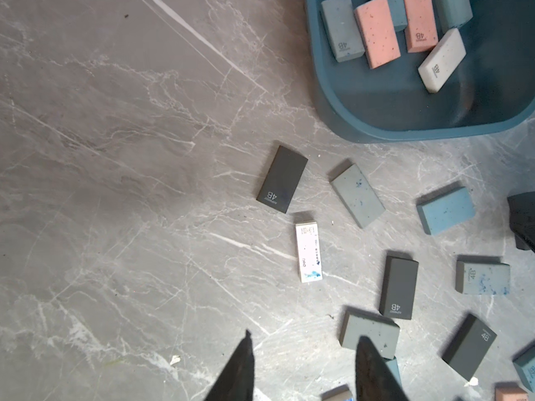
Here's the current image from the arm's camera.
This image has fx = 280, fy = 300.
If the pink eraser @ <372, 13> were pushed directly toward the centre of the photo, which way would it move in the image, right or left?
=> Left.
Which of the two gets the larger horizontal pixel coordinate, the pink eraser @ <372, 13> or the dark eraser @ <284, 175>?
=> The pink eraser.
